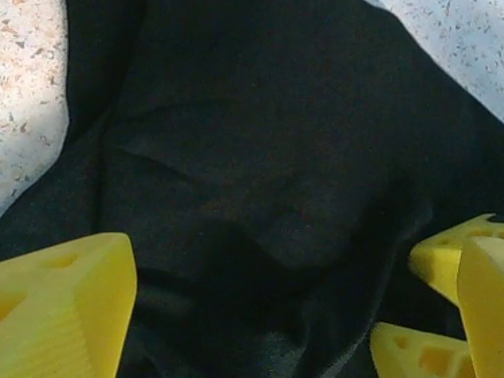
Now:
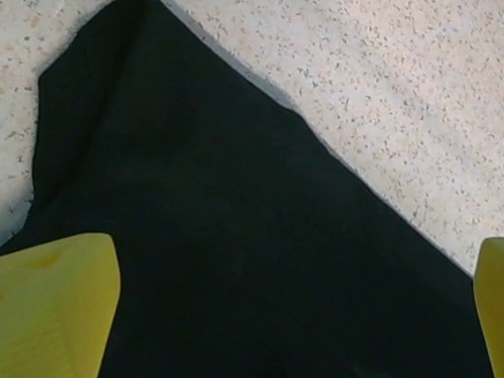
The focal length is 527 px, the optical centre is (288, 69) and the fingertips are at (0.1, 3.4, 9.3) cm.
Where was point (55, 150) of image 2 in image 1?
[90, 66]
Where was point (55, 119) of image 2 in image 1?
[84, 33]
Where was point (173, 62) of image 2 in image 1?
out of view
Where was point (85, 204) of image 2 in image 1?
[131, 130]
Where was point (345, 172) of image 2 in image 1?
[454, 88]
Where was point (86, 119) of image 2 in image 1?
[124, 26]
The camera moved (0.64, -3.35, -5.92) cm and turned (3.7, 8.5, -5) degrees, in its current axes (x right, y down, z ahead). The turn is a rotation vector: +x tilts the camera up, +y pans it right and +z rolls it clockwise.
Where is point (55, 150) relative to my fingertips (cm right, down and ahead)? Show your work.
Match in image 1: (90, 66)
Lens distortion: small
Corrected for the turn = (90, 66) rotated by (-3.7, -8.5, 5) degrees = (-6, 79)
Parallax in y = 79 − 150 = -71 px
Pixels from centre = 79 − 69 = 10 px
Depth = (focal length × move down − pixels from centre × move ahead) ÷ parallax = (527 × (-3.35) − 10 × (-5.92)) ÷ (-71) = (-1765.45 − (-59.2)) ÷ (-71) = -1706.25 ÷ (-71) = 24.0 cm
Right of the camera = (x − centre x) × depth ÷ focal length = (55 − 288) × 24.0 ÷ 527 = -10.6 cm
Down from the camera = (y − centre y) × depth ÷ focal length = (150 − 69) × 24.0 ÷ 527 = 3.7 cm
From the fingertips = (right, down, depth) − fingertips = (-10.6, 3.7, 24.0) − (0.1, 3.4, 9.3) = (-10.7, 0.3, 14.7) cm
If I closed now, would that point be between the fingertips? no
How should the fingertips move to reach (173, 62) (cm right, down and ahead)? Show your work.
Match in image 1: out of view, so can't triangulate
Estimated depth ≈ 27.3 cm
Right of the camera = (x − centre x) × depth ÷ focal length = (173 − 288) × 27.3 ÷ 527 = -6.0 cm
Down from the camera = (y − centre y) × depth ÷ focal length = (62 − 69) × 27.3 ÷ 527 = -0.4 cm
From the fingertips = (right, down, depth) − fingertips = (-6.0, -0.4, 27.3) − (0.1, 3.4, 9.3) = (-6.1, -3.8, 18.0) cm
If I closed now, would that point be between the fingertips? no
